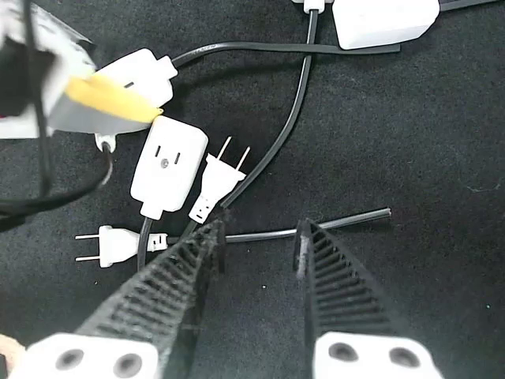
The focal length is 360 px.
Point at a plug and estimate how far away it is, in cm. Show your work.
Position in the image: (215, 180)
Opposite edges: (202, 176), (234, 186)
Apparent size = sqrt((234 - 202)^2 + (186 - 176)^2) = 34 px
True size: about 1.9 cm
Distance from the camera = focal length * true size / apparent size = 360 * 1.9 / 34 = 20.1 cm
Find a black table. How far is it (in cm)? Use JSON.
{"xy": [426, 143], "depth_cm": 20.0}
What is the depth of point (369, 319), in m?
0.085
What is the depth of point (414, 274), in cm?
19.7
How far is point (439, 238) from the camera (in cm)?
19.7
